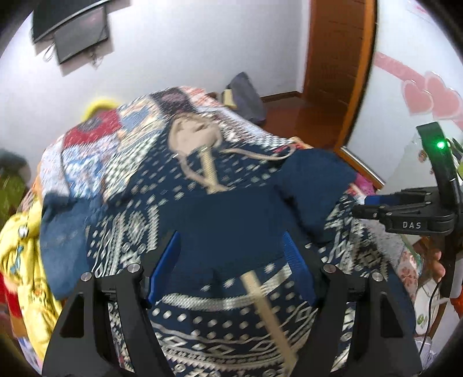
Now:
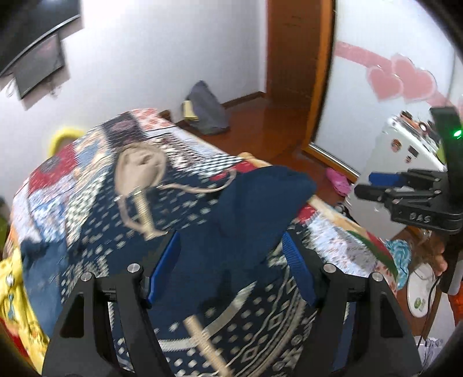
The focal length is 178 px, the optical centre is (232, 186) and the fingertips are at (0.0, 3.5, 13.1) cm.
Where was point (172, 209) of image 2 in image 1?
[235, 170]
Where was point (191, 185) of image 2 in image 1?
[254, 152]
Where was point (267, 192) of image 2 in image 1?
[321, 169]
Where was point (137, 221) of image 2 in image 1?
[201, 175]
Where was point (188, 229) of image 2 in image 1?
[250, 189]
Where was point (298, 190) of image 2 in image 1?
[345, 172]
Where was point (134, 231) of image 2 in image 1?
[196, 183]
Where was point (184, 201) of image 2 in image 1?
[248, 164]
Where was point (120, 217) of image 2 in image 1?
[181, 171]
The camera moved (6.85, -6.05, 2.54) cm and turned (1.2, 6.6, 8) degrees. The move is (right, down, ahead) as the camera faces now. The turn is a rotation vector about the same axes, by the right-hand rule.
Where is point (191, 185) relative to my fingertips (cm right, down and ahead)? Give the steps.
Match in image 1: (254, 152)
Lens distortion: small
With the camera's turn undone = (254, 152) rotated by (-1.2, -6.6, -8) degrees = (229, 155)
Shift in x = 229 - 191 = 38 px
Pixels from centre = 229 - 232 = -3 px
Depth = (focal length * move right - pixels from centre * move ahead) / shift = (178 * 6.85 - (-3) * 2.54) / 38 = (1219.3 - (-7.62)) / 38 = 1226.92 / 38 = 32.3 cm
Right of the camera = (x - centre x) * depth / focal length = (191 - 232) * 32.3 / 178 = -7.4 cm
Down from the camera = (y - centre y) * depth / focal length = (185 - 186) * 32.3 / 178 = -0.2 cm
From the fingertips = (right, down, depth) - fingertips = (-7.4, -0.2, 32.3) - (0.0, 3.5, 13.1) = (-7.4, -3.7, 19.2) cm
Would closing now pinch that exact spot? no
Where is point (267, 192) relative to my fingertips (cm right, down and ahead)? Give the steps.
Match in image 1: (321, 169)
Lens distortion: too large to triangulate
Estimated depth ≈ 30.8 cm
Right of the camera = (x - centre x) * depth / focal length = (267 - 232) * 30.8 / 178 = 6.1 cm
Down from the camera = (y - centre y) * depth / focal length = (192 - 186) * 30.8 / 178 = 1.0 cm
From the fingertips = (right, down, depth) - fingertips = (6.1, 1.0, 30.8) - (0.0, 3.5, 13.1) = (6.1, -2.5, 17.7) cm
Would closing now pinch that exact spot? no
